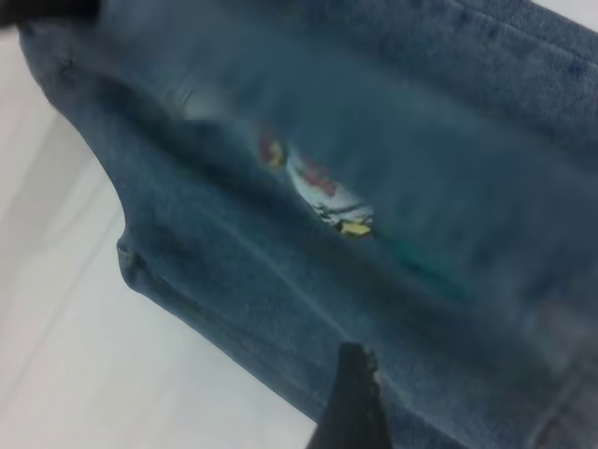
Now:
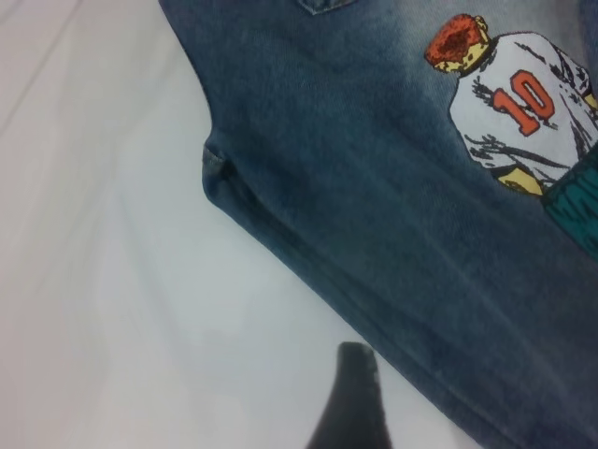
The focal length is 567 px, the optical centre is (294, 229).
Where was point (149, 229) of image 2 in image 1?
[102, 316]
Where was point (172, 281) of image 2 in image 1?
[121, 356]
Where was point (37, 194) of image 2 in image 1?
[19, 302]
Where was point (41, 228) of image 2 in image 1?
[24, 330]
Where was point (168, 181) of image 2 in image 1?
[112, 273]
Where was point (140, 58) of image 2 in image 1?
[84, 175]
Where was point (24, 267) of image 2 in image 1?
[14, 365]
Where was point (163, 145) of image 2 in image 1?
[107, 244]
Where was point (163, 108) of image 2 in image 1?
[105, 214]
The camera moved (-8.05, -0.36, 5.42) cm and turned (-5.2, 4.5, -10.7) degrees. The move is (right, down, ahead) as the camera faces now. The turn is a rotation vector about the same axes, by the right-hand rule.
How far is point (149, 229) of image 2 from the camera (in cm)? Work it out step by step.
In image 1: (102, 316)
Lens distortion: small
Without the rotation = (102, 316) rotated by (5.2, -4.5, 10.7) degrees = (44, 224)
Parallax in x = 44 - 149 = -105 px
Pixels from centre = 44 - 294 = -250 px
Depth = (focal length · move right - pixels from centre · move ahead) / parallax = (567 · (-8.05) - (-250) · 5.42) / (-105) = (-4564.35 - (-1355)) / (-105) = -3209.35 / (-105) = 30.6 cm
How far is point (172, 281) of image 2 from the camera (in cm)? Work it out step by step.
In image 1: (121, 356)
Lens distortion: small
Without the rotation = (121, 356) rotated by (5.2, -4.5, 10.7) degrees = (58, 267)
Parallax in x = 58 - 172 = -114 px
Pixels from centre = 58 - 294 = -236 px
Depth = (focal length · move right - pixels from centre · move ahead) / parallax = (567 · (-8.05) - (-236) · 5.42) / (-114) = (-4564.35 - (-1279.12)) / (-114) = -3285.23 / (-114) = 28.8 cm
